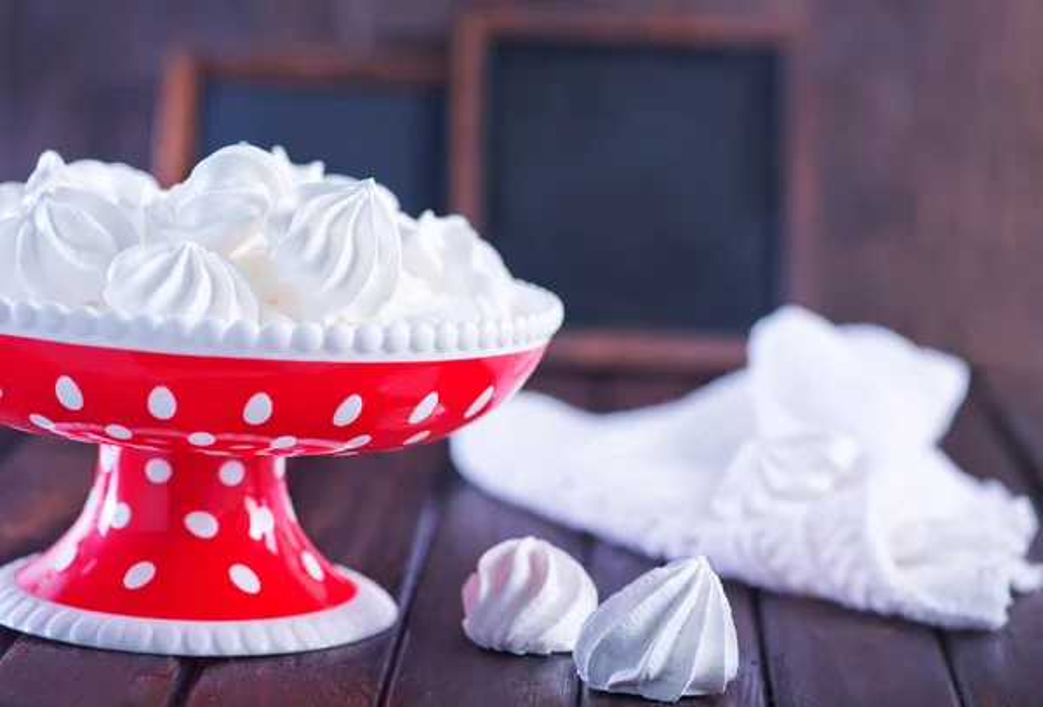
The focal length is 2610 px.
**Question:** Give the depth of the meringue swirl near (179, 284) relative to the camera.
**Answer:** 71.5 cm

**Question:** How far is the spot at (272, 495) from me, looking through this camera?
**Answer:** 78.9 cm

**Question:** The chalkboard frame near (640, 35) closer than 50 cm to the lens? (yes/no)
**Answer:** no

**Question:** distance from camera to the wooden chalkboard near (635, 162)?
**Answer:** 126.8 cm

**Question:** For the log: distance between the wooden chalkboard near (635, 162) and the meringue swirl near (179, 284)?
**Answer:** 57.7 cm

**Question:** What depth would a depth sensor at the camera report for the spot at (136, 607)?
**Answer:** 76.1 cm

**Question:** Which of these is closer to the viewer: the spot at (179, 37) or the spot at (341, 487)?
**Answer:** the spot at (341, 487)

